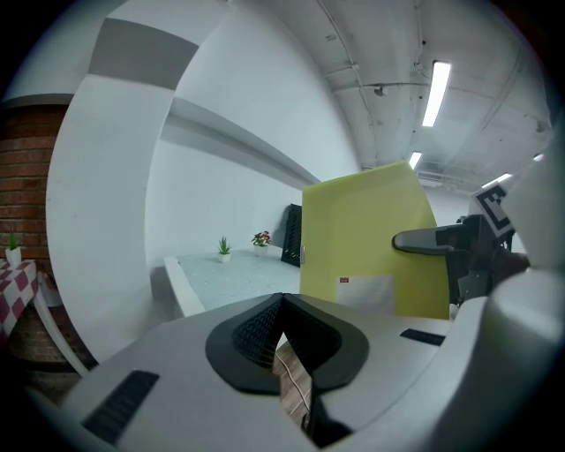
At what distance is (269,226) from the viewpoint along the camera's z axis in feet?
3.733

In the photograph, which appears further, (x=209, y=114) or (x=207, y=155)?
(x=207, y=155)

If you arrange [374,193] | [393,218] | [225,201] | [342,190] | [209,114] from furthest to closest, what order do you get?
[225,201], [209,114], [342,190], [374,193], [393,218]

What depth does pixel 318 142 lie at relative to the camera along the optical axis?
1294 millimetres

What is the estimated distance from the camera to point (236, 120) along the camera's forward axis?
22.62 inches

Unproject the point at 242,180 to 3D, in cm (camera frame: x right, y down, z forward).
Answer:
(-27.5, -31.6, 86.3)

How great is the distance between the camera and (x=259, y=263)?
0.704m

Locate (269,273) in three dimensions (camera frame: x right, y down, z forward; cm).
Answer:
(-6.0, 21.9, 60.4)

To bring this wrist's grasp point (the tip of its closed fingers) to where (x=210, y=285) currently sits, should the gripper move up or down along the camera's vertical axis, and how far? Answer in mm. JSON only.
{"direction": "down", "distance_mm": 153}

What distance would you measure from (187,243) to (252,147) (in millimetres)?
754

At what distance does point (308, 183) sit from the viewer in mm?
1562

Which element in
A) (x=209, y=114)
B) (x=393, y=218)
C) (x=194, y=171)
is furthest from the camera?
(x=194, y=171)

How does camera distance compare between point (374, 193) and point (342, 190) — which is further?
point (342, 190)

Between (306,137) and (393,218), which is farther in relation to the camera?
(306,137)

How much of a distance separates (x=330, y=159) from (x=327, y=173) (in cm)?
23.8

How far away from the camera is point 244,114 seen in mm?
598

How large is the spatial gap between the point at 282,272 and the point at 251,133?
2.592ft

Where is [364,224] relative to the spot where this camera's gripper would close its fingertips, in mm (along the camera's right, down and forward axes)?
(125, -57, 88)

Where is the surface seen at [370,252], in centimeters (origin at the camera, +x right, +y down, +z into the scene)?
(13.5, 4.0, 18.1)

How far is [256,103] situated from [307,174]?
81.5 cm

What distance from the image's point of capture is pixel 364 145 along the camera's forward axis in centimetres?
269.1

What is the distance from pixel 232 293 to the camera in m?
0.397

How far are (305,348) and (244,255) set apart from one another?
771mm

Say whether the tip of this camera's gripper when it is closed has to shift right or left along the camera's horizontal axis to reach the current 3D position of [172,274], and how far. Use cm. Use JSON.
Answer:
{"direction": "left", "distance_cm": 42.2}

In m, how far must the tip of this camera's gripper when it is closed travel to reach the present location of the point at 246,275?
0.487

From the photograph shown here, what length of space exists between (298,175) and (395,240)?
135.1 centimetres

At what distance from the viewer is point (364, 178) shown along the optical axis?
22.0 centimetres
